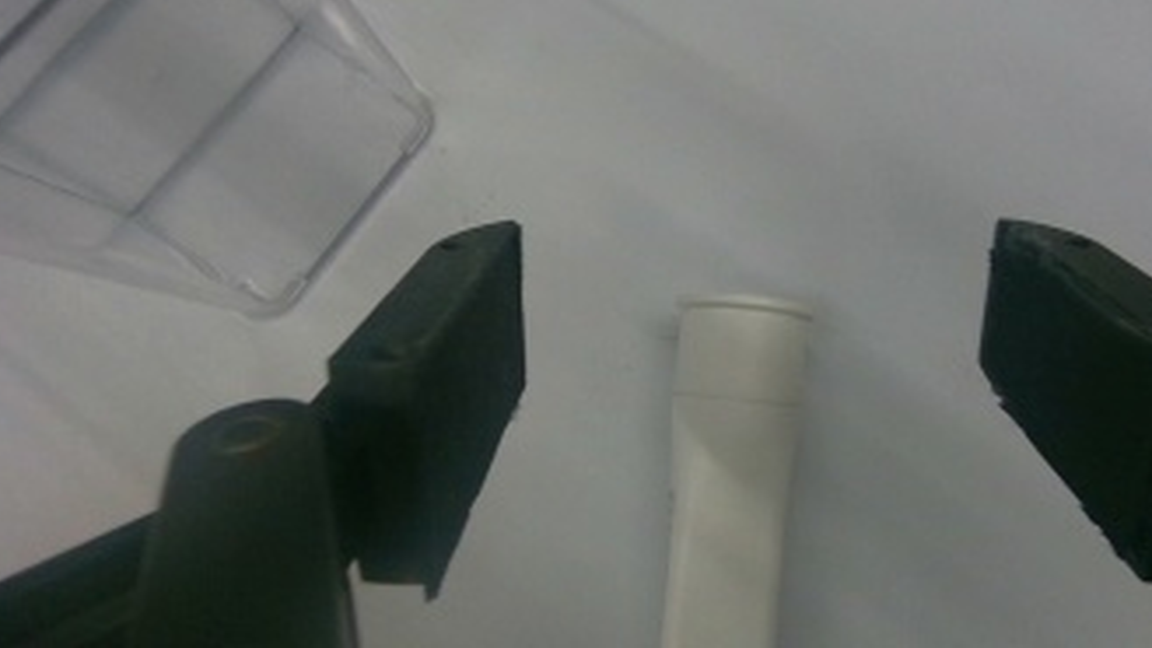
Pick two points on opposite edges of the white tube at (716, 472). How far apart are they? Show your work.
Real span ≈ 2.2 cm
Edge pixels: (675, 468), (790, 481)
Apparent span = sqrt((790 - 675)^2 + (481 - 468)^2) = 116 px
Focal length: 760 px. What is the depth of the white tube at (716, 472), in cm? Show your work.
Distance = focal length * real span / apparent span = 760 * 2.2 / 116 = 14.4 cm
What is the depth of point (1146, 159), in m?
0.170
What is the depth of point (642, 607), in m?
0.149
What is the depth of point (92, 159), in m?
0.173
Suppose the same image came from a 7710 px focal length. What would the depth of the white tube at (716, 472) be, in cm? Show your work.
Distance = focal length * real span / apparent span = 7710 * 2.2 / 116 = 146.2 cm
